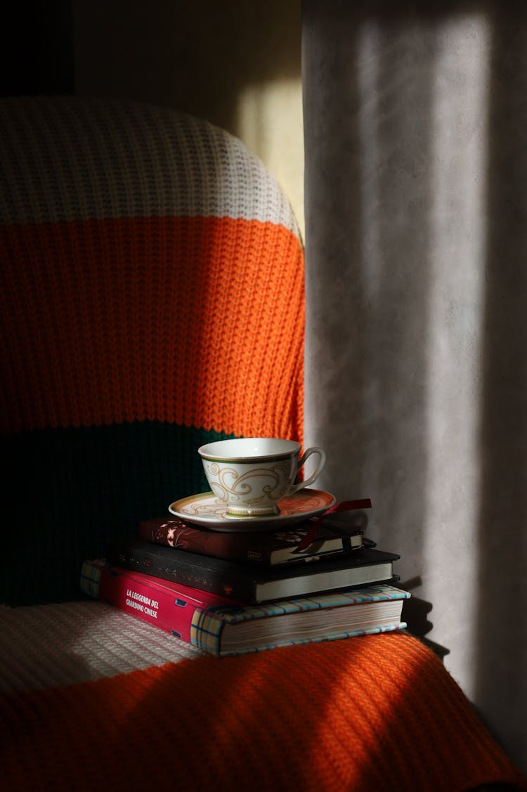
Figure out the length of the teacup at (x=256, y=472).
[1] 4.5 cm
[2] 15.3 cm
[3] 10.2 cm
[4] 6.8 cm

3

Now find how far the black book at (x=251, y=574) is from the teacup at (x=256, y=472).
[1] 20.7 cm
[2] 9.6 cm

2

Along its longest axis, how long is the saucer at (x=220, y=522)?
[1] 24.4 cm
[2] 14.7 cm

2

